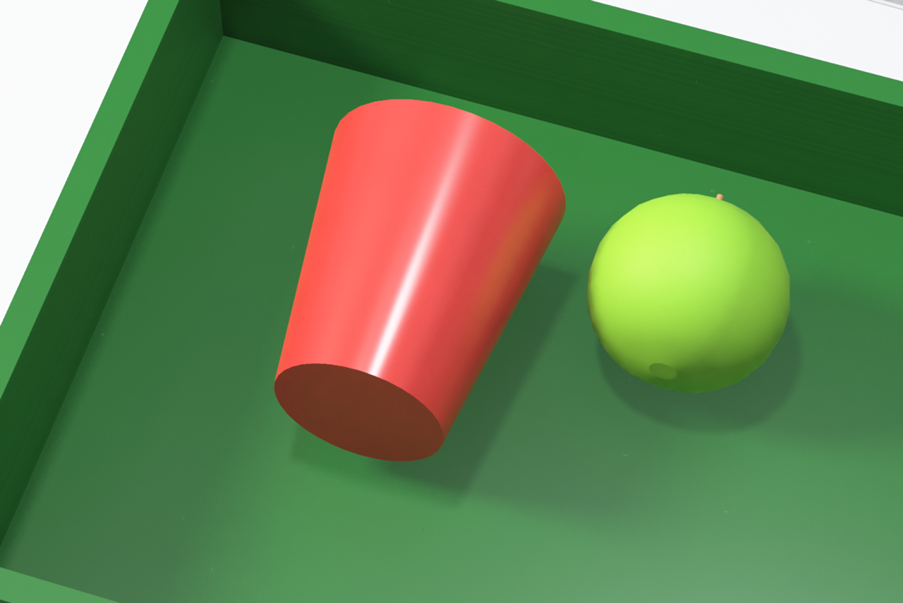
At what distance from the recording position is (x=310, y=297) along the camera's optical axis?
3.698 feet

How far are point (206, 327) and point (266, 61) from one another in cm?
12.5

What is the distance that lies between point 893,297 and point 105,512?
1.020ft

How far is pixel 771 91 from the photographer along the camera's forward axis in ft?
3.887

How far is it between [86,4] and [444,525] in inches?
10.96

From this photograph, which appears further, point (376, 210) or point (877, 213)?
point (877, 213)

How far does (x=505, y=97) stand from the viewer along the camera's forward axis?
4.082 feet

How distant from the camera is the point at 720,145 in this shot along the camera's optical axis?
4.019ft

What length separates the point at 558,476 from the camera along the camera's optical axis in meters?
1.169

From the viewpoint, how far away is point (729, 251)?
3.720ft

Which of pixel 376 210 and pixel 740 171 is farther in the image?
pixel 740 171

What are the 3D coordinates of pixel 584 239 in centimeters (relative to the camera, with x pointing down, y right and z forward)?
(-2.4, 5.2, 122.2)

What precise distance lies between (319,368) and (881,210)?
251 millimetres

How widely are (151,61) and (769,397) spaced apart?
0.865 ft

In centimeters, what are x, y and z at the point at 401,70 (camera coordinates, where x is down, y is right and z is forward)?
(-9.2, -2.0, 125.1)

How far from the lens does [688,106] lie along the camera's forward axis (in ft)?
3.969

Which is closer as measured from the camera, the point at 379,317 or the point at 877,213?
the point at 379,317

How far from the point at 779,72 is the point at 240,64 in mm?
225

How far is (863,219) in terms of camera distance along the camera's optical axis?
122.7cm

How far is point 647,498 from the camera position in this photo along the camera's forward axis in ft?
3.820

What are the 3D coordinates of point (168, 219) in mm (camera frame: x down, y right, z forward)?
(-32, -110, 1225)
